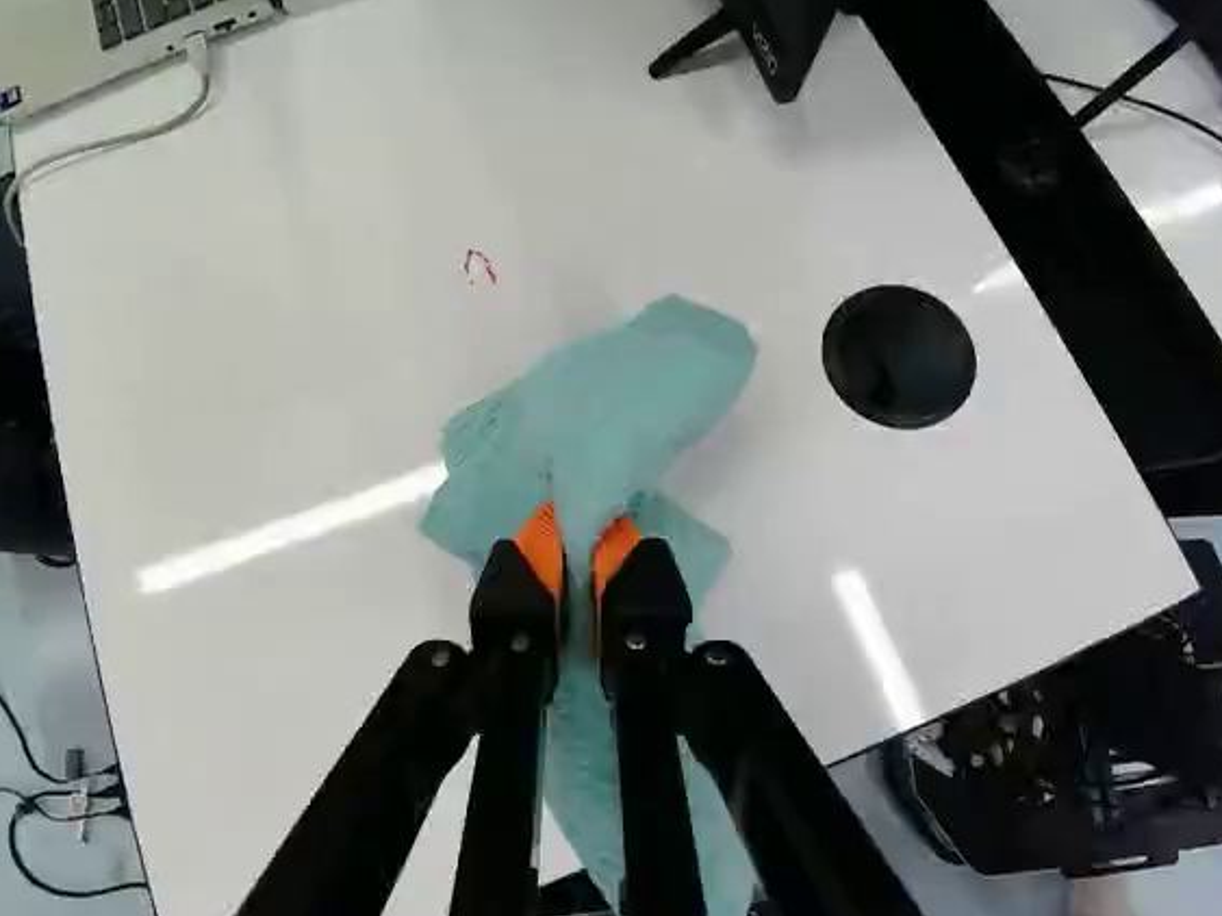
<question>Before I do anything, I need to know how wide the round black fitting is.
A) 9.1 cm B) 5.6 cm</question>
<answer>A</answer>
<question>Checking: how far is the white table from my camera right now?
A) 31.7 cm B) 7.3 cm C) 19.4 cm D) 11.9 cm</question>
<answer>A</answer>
